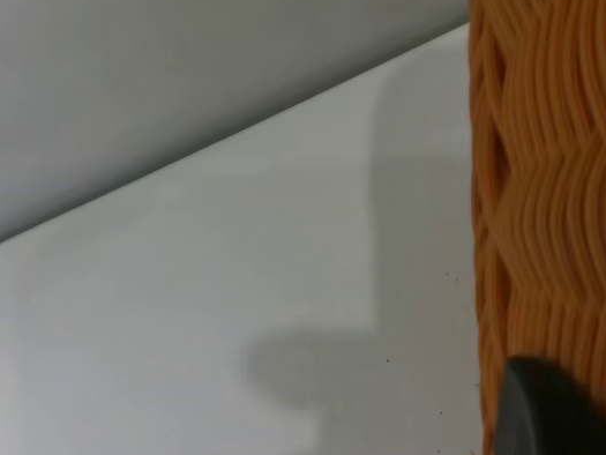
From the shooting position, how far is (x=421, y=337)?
32.7 cm

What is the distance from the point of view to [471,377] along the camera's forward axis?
321 mm

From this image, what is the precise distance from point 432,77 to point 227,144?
4.36 inches

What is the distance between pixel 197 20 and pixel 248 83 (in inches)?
2.33

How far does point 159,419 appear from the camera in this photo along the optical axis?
32.7cm

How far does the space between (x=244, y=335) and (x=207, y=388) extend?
0.030 meters

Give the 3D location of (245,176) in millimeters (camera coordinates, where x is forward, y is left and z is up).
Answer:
(361, 29, 26)

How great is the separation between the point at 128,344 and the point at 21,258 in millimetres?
72

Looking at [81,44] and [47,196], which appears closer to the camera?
[81,44]

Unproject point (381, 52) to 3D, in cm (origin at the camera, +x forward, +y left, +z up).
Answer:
(37.4, -4.1, 9.1)

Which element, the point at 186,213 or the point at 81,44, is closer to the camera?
the point at 81,44

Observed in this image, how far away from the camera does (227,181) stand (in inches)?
14.21

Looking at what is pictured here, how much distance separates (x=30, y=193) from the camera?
0.346 metres

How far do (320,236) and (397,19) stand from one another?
0.112 m

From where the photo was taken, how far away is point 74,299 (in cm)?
34.8

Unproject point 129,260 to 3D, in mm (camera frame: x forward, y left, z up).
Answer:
(352, 86, -16)

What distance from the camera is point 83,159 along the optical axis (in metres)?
0.337

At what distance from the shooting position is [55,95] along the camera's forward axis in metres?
0.286

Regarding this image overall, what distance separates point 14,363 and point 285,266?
0.454 feet

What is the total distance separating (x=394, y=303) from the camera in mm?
334
